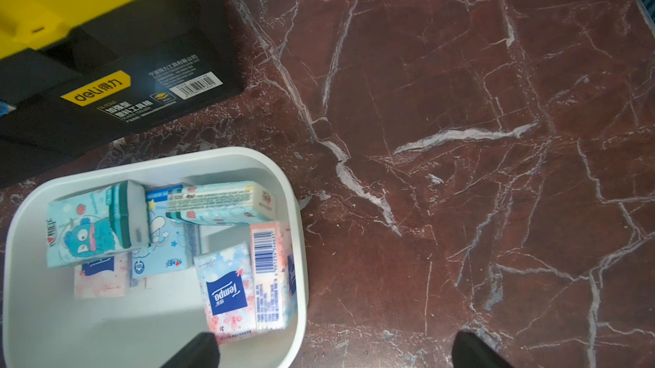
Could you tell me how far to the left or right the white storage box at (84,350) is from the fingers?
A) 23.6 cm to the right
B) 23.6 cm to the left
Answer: B
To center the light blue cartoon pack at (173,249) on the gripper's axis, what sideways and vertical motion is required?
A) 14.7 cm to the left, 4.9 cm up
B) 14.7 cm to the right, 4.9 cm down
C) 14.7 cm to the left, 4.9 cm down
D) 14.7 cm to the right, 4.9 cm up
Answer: C
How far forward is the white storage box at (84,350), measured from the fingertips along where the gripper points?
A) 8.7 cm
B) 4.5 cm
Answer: A
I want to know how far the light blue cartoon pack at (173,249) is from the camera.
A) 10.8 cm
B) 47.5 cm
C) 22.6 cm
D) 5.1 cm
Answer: C
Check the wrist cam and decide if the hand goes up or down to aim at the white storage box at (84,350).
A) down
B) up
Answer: A
